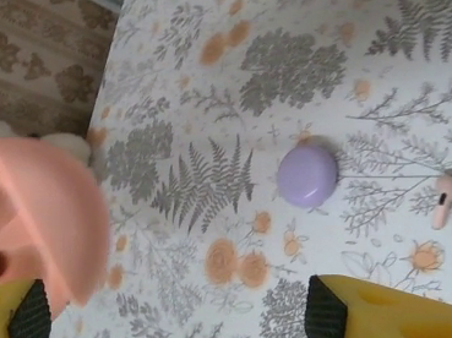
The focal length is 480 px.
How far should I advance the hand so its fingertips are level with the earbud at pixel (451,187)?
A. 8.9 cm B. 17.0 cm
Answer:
B
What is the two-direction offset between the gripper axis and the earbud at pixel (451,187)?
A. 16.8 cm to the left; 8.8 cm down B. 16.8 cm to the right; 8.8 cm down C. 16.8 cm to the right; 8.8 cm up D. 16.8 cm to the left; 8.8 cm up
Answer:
B
